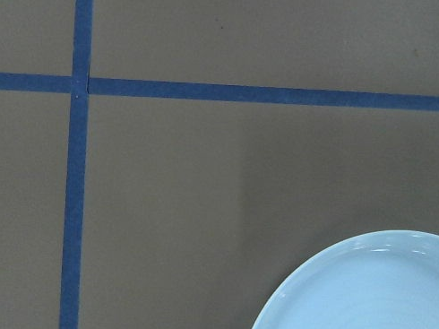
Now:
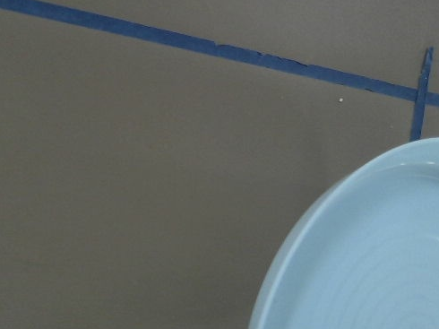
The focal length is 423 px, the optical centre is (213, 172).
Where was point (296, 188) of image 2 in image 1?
out of view
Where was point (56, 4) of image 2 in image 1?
[305, 88]
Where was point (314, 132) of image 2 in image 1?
out of view
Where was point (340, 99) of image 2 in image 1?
out of view
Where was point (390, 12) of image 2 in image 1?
out of view
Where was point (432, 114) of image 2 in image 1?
out of view
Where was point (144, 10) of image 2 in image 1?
[385, 79]
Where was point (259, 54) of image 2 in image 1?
out of view
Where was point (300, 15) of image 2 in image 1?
out of view
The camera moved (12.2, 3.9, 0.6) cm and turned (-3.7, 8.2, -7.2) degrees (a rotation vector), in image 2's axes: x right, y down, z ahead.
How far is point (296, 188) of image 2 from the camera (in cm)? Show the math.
Same point in image 1: out of view, so can't triangulate
Depth by eye: about 29.8 cm
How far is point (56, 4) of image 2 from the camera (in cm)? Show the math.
Same point in image 1: (305, 88)
Lens distortion: small
With the camera's turn undone = (305, 88) rotated by (3.7, -8.2, 7.2) degrees = (255, 70)
Shift in x = 255 - 56 = 199 px
Pixels from centre = 255 - 213 = 42 px
Depth = (focal length * move right - pixels from centre * move ahead) / shift = (423 * 12.2 - 42 * 0.6) / 199 = (5160.6 - 25.2) / 199 = 5135.4 / 199 = 25.8 cm
